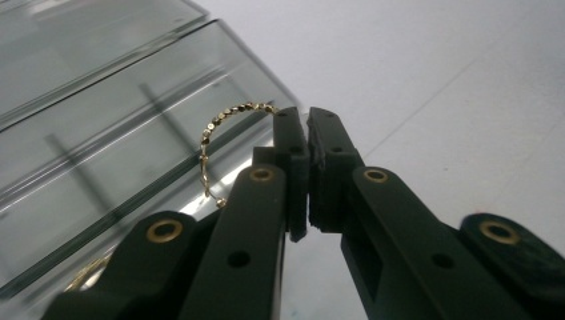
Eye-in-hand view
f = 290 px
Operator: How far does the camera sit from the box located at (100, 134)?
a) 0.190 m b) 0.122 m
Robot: a)
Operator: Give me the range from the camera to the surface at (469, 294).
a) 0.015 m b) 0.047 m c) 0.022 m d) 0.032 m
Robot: b)
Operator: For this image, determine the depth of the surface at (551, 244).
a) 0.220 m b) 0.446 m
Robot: a)
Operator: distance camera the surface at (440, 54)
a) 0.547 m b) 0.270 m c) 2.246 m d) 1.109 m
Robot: b)
